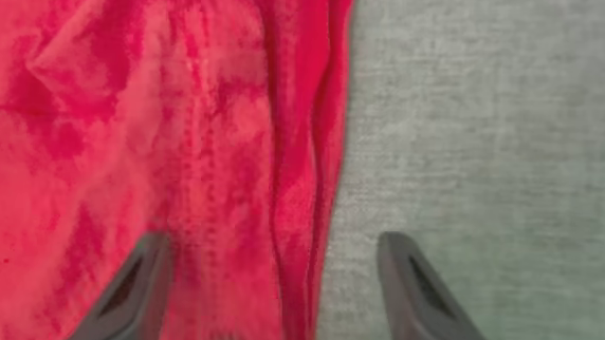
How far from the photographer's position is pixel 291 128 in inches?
4.55

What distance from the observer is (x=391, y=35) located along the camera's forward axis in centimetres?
11.9

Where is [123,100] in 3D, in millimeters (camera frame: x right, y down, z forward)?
(-41, -16, 118)

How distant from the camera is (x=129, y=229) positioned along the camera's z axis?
11.6 cm

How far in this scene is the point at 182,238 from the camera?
0.114 metres

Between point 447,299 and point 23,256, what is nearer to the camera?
point 447,299

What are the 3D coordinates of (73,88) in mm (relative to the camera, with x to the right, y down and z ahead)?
(-53, -19, 118)

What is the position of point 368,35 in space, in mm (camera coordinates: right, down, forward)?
(14, -30, 119)

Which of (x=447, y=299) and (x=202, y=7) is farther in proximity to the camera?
(x=202, y=7)

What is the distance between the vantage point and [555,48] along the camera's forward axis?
0.373 feet

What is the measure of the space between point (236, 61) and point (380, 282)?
0.056 metres

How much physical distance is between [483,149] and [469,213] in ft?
0.046

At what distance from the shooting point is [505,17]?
0.381 feet

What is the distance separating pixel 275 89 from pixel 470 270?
2.25 inches

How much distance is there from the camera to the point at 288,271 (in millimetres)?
112

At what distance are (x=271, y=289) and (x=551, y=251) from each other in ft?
0.192

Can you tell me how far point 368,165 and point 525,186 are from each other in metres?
0.032

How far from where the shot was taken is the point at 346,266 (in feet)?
0.371

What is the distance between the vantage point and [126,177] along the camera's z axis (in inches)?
4.55

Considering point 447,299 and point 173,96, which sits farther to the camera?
point 173,96
